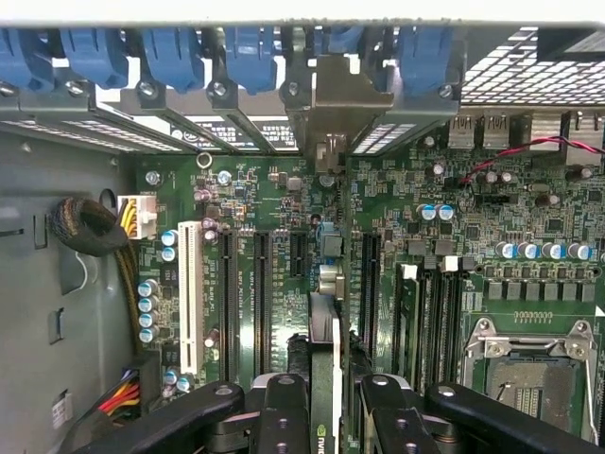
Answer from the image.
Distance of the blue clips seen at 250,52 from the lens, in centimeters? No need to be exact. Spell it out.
nine centimetres
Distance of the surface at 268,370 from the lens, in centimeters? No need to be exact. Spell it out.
twenty-two centimetres
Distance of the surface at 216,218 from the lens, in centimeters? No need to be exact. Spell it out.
twenty-one centimetres
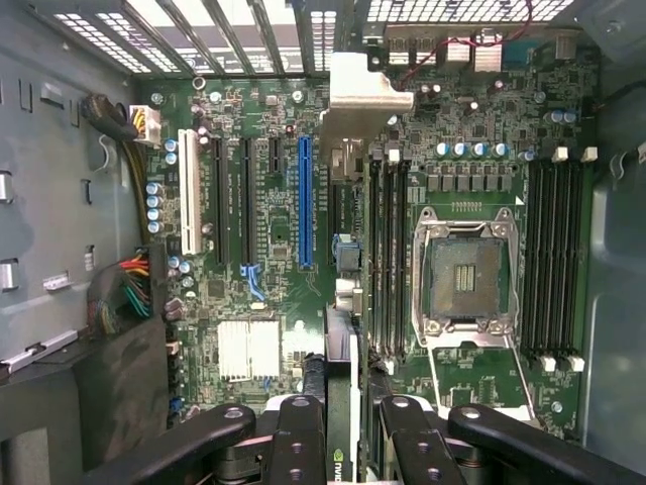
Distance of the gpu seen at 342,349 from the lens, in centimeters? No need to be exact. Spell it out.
fourteen centimetres
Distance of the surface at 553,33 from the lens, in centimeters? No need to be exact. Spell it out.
twenty-five centimetres
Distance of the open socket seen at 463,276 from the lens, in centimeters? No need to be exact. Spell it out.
twenty-nine centimetres
